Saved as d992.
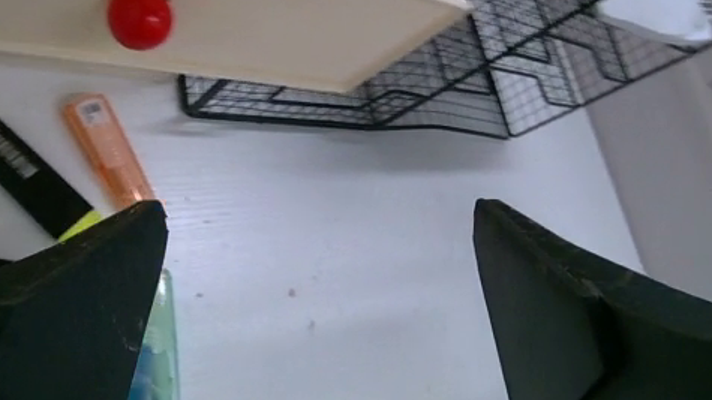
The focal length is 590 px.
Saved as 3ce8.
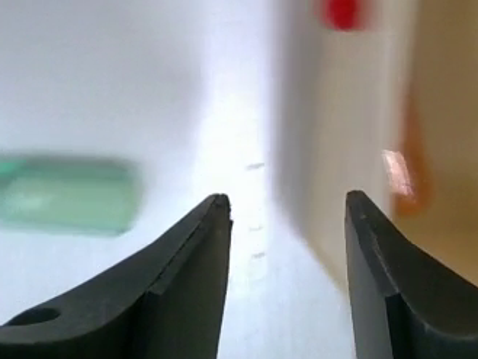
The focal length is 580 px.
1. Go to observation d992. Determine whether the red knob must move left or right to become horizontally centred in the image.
Right
